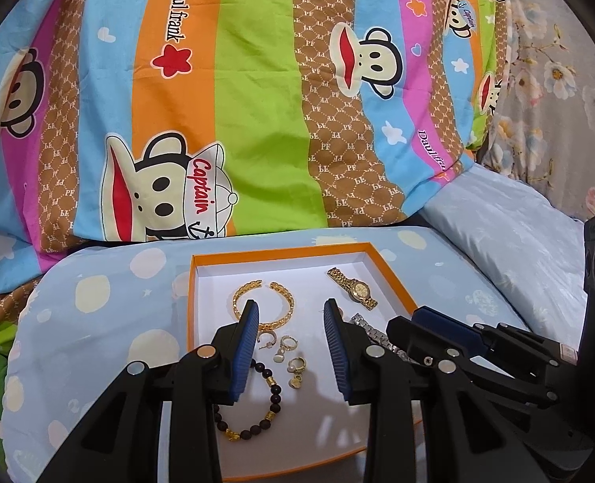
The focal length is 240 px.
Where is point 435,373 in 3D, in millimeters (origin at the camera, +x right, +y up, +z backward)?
(46, -44, -62)

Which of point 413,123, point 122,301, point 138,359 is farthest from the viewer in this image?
point 413,123

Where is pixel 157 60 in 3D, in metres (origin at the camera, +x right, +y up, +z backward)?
(-0.211, 0.279, -0.246)

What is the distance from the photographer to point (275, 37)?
1.059ft

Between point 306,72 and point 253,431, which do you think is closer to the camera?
point 253,431

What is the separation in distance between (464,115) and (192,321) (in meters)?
0.846

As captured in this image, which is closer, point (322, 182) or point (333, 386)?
point (333, 386)

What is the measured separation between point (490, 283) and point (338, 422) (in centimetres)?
31.9

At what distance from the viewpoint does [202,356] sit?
0.234 ft

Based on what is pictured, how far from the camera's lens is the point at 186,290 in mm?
229

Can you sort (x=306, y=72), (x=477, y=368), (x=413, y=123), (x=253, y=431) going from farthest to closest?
(x=413, y=123), (x=306, y=72), (x=253, y=431), (x=477, y=368)

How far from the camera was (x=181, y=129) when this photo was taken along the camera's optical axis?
30.0 cm

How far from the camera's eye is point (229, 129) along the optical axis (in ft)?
1.070

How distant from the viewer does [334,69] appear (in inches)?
14.69

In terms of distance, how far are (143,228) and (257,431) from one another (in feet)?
0.978

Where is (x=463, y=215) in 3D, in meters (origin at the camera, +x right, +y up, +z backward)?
(0.307, 0.048, -0.371)

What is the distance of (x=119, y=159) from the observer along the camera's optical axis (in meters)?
0.250

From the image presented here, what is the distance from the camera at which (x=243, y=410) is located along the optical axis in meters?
0.147

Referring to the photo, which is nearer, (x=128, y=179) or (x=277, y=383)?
(x=277, y=383)

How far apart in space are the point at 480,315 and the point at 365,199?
0.844 feet

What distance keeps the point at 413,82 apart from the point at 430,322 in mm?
595

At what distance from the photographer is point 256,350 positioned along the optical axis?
0.192 metres

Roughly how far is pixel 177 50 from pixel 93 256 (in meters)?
0.338
